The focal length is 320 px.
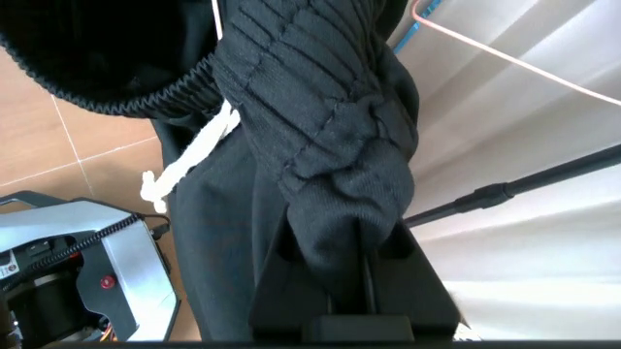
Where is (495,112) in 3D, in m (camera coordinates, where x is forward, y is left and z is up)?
(0.650, -0.395, 0.130)

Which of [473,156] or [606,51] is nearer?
[606,51]

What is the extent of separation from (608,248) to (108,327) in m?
1.057

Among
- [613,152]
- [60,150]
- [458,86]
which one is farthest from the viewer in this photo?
[60,150]

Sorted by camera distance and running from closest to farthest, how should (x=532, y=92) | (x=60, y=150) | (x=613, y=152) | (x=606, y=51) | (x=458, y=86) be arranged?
(x=613, y=152) → (x=606, y=51) → (x=532, y=92) → (x=458, y=86) → (x=60, y=150)

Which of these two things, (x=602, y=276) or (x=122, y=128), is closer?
(x=602, y=276)

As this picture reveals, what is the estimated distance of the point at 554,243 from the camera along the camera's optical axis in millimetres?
626

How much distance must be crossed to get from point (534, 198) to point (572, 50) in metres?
0.300

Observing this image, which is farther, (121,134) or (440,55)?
(121,134)

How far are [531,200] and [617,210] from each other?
15.2cm

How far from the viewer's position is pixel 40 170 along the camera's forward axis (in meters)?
0.963

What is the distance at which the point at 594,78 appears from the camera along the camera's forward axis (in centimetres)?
49.9

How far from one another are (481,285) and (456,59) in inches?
22.58

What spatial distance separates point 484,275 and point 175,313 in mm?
800

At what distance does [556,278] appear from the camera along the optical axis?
0.632m

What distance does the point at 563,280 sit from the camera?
0.622 metres

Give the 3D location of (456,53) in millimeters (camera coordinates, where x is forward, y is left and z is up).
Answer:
(681, -328, 267)

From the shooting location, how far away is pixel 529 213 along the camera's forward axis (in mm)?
672

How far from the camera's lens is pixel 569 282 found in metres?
0.613

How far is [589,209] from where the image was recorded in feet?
1.827

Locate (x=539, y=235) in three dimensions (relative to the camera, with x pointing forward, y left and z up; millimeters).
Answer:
(657, -494, -129)

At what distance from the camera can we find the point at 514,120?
63.6 cm

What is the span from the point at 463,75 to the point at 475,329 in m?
0.723
